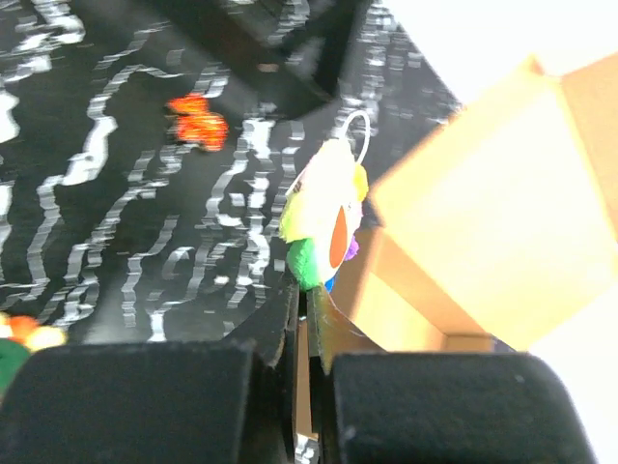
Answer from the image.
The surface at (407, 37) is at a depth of 53.6 centimetres.
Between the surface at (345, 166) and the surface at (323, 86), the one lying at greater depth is the surface at (323, 86).
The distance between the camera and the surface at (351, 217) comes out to 16.5 centimetres.
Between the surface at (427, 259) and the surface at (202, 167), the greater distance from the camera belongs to the surface at (427, 259).
